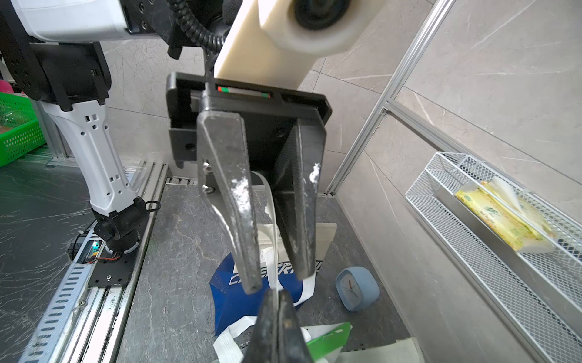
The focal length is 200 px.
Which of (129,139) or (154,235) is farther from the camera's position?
(129,139)

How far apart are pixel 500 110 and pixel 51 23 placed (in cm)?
79.1

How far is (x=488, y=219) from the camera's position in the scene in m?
0.36

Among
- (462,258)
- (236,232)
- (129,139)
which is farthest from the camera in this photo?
(129,139)

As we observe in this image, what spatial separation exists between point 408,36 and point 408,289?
739 millimetres

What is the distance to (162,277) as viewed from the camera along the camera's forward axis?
47.9 cm

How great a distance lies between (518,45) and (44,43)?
2.777 feet

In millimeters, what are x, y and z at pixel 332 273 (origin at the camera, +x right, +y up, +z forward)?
(160, -267, 632)

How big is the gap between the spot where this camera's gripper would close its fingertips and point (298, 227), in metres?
0.03

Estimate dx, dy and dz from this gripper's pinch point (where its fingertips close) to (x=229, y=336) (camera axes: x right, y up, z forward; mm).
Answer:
(-73, -153, 192)

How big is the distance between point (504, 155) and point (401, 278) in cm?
40.9

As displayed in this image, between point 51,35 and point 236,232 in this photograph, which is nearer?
point 236,232

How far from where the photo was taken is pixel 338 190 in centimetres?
98.8

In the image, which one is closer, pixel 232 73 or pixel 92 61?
pixel 232 73

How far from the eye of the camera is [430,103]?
0.62 metres

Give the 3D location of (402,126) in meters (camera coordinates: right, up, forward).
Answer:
(0.422, 0.180, 0.700)

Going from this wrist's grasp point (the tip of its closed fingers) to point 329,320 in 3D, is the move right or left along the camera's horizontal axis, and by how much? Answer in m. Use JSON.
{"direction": "right", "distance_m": 0.125}

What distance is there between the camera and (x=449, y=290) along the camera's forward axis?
52.3 cm

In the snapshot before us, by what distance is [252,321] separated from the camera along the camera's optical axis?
0.34m

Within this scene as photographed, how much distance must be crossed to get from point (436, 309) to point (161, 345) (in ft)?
2.19

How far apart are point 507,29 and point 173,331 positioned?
0.97 meters

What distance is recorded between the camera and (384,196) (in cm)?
73.9

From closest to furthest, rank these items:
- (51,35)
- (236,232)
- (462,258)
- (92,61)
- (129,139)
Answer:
(236,232), (51,35), (92,61), (462,258), (129,139)

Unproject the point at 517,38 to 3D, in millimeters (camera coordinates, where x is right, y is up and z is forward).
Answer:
(528, 298, 452)

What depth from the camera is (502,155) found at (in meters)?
0.45

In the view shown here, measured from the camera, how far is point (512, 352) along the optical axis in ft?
1.35

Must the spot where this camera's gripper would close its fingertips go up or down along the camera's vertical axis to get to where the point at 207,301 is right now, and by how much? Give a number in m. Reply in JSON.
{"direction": "down", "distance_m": 0.208}
